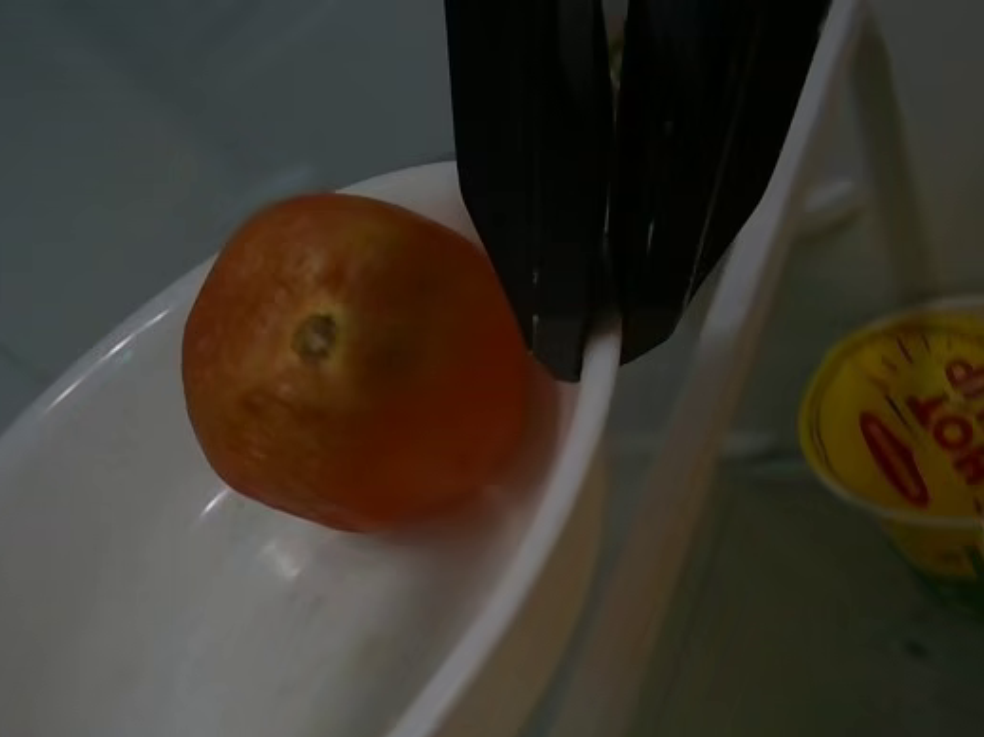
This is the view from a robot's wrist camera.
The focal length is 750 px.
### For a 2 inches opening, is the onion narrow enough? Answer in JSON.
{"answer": false}

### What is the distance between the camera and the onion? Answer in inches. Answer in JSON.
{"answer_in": 5}

